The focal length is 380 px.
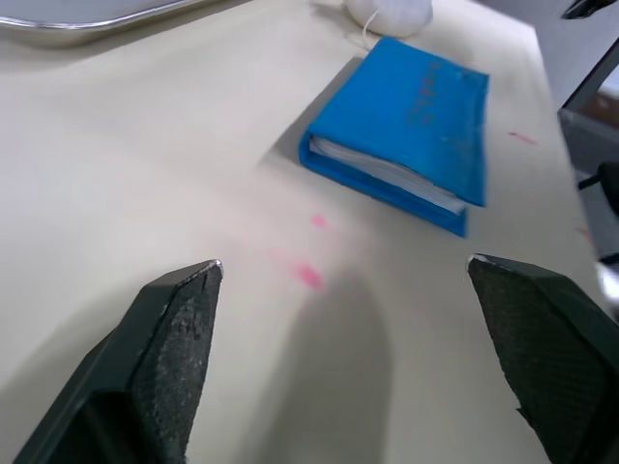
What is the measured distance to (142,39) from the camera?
0.210m

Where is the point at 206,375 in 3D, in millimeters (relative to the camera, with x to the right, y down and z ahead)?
(-27, 37, 97)

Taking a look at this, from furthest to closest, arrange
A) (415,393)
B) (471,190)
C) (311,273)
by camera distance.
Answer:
1. (471,190)
2. (311,273)
3. (415,393)

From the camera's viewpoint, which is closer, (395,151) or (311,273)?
(311,273)

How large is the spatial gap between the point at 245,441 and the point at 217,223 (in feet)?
0.233

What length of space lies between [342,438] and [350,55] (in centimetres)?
25.8

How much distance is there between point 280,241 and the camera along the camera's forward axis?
0.137m

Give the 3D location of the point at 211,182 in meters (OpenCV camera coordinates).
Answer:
(-0.038, -0.019, 0.148)

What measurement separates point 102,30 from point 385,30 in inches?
9.33

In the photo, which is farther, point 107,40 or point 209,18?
point 209,18

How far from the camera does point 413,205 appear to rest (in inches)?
6.74

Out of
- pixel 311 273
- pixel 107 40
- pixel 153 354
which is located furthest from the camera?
pixel 107 40

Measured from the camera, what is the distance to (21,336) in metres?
0.092

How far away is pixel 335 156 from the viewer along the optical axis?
0.556ft

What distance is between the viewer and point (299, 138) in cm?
18.6

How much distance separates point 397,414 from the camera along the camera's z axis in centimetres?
10.4

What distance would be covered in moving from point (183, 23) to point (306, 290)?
0.672 ft

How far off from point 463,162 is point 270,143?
0.091 metres

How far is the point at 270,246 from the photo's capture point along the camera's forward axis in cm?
13.3

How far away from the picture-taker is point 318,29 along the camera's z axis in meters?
0.301

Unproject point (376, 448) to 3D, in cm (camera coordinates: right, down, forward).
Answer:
(1.7, 5.5, 9.7)

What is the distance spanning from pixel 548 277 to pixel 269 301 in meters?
0.075

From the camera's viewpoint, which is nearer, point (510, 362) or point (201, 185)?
point (510, 362)
